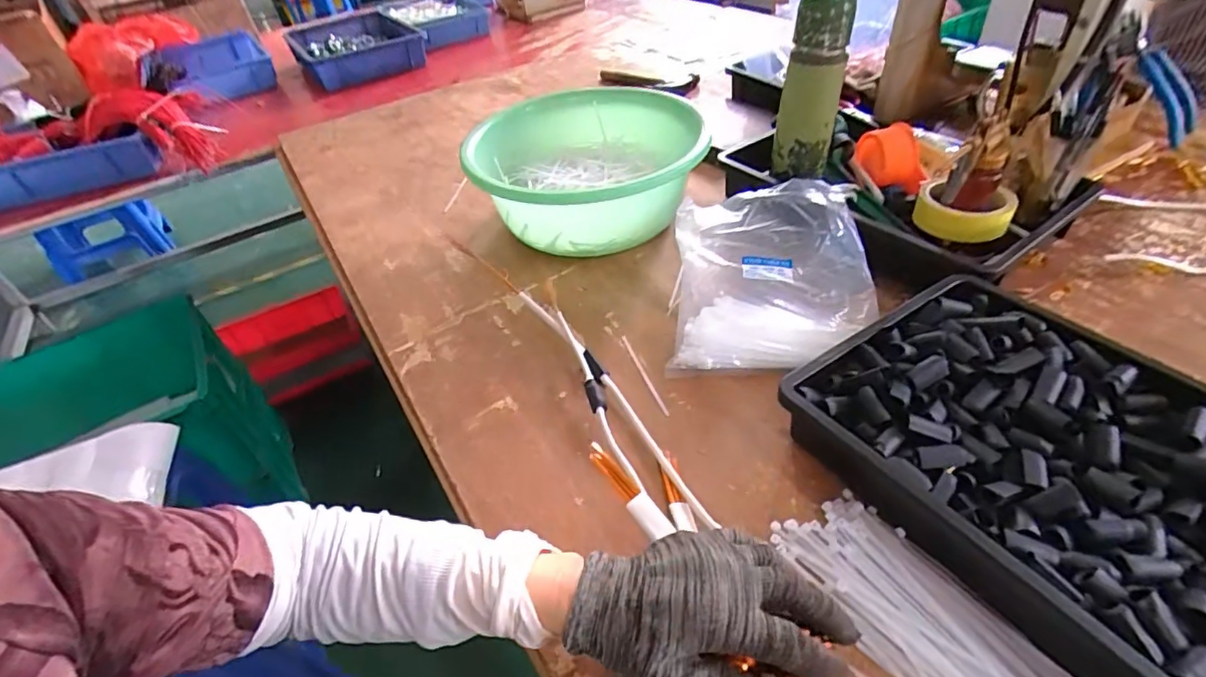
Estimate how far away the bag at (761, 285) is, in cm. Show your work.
Edges: (670, 298), (877, 298)
Actual size ≈ 22.1 cm
Size in the image = 877 - 670 = 207 px
Focal length ≈ 550 px
Depth = focal length * actual size / size in the image = 550 * 22.1 / 207 = 58.7 cm
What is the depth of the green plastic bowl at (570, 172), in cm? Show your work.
Edges: (458, 150), (709, 150)
Actual size ≈ 34.1 cm
Size in the image = 709 - 458 = 251 px
Depth = focal length * actual size / size in the image = 550 * 34.1 / 251 = 74.7 cm
